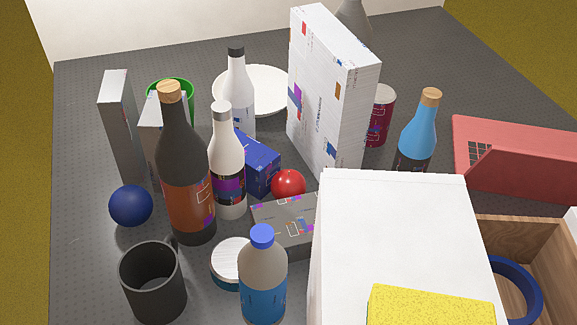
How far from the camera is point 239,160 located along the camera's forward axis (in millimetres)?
728

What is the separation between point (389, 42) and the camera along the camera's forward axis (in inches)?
49.54

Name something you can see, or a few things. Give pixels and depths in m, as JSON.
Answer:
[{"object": "bottle", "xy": [418, 135], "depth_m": 0.749}, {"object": "box", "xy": [328, 90], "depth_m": 0.734}]

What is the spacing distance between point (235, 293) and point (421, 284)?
0.364 metres

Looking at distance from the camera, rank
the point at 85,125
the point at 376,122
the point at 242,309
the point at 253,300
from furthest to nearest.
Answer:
the point at 85,125 > the point at 376,122 > the point at 242,309 > the point at 253,300

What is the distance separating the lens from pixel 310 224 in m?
0.755

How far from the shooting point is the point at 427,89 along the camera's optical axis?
72.0 centimetres

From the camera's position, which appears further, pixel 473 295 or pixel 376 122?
pixel 376 122

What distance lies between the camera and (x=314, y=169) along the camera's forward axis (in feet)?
2.910

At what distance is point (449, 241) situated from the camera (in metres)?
0.468

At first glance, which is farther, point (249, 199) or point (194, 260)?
point (249, 199)

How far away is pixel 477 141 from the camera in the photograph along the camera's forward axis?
38.05 inches

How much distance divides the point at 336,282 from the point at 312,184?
457 mm

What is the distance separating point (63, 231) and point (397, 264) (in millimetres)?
599

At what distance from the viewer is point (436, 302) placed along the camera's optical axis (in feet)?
1.254

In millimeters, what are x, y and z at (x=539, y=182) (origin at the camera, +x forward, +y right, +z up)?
(785, 427, -34)

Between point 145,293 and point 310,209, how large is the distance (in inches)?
11.69

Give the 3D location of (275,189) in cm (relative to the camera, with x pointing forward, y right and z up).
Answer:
(81.5, -2.2, -4.8)
